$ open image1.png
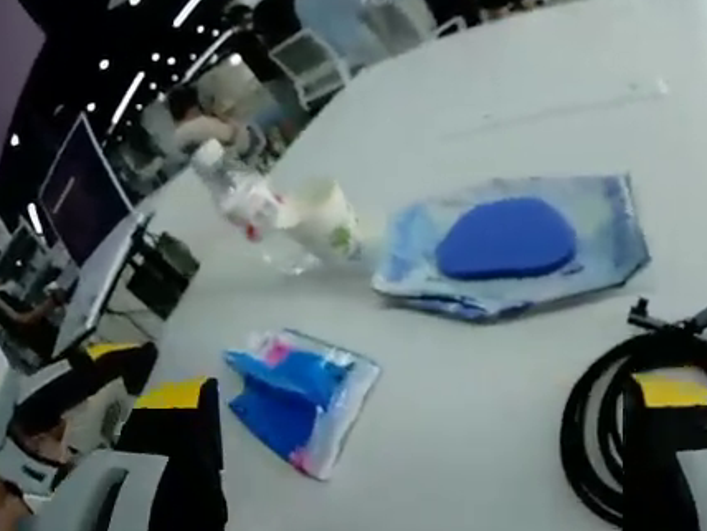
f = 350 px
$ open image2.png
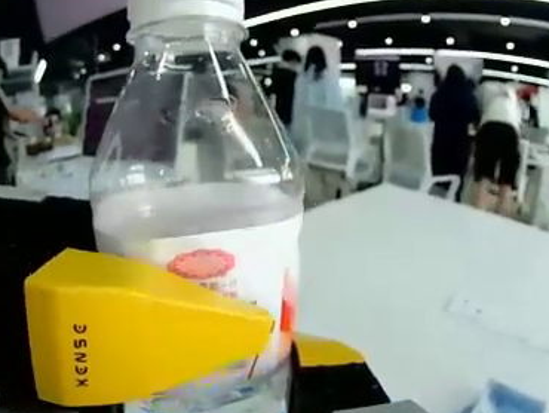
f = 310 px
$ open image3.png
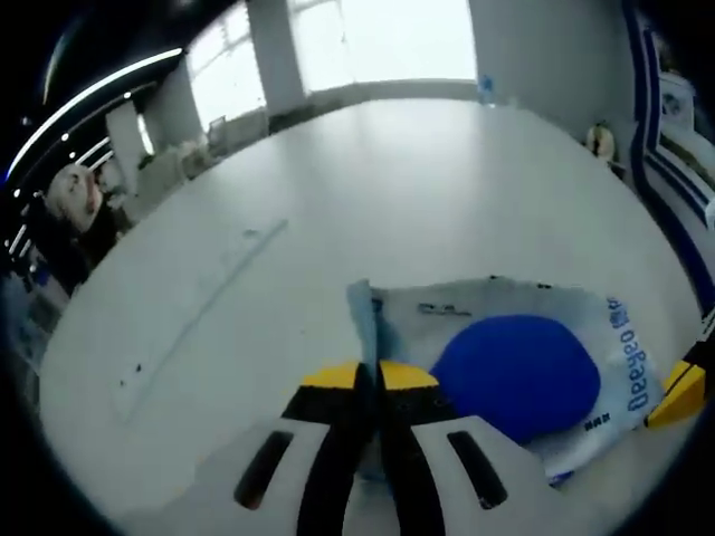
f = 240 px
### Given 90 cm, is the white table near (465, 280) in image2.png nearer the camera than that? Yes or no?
Yes.

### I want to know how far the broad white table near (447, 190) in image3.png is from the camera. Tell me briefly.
Maybe 27 cm.

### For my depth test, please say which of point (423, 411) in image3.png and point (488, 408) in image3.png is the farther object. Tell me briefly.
Point (488, 408) in image3.png is deeper.

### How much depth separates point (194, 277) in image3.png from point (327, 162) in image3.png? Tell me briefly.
It's 19 cm deeper.

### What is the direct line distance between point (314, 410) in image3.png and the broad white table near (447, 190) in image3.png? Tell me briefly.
Estimated: 27 cm.

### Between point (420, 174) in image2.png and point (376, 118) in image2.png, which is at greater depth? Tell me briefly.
Point (376, 118) in image2.png is farther.

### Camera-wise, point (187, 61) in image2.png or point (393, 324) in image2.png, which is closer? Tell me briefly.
Point (187, 61) in image2.png is nearer.

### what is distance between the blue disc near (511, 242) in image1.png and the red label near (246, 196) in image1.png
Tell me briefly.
approx 25 cm

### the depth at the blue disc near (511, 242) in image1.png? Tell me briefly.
It's 24 cm away.

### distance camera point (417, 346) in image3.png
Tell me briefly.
The camera is 12 cm from point (417, 346) in image3.png.

